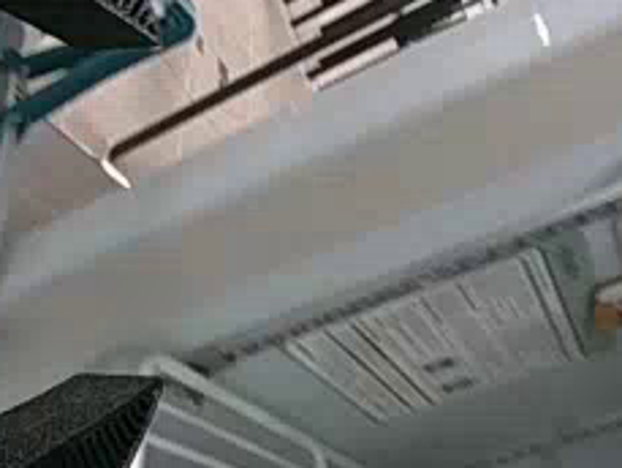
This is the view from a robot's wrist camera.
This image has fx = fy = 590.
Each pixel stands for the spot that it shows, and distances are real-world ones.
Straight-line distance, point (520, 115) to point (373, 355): 16.5 cm.
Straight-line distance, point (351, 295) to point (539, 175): 10.5 cm.
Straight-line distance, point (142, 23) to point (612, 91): 16.4 cm.
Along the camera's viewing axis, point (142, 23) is 16.0 cm out.
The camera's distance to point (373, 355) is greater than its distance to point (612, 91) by 12.3 cm.
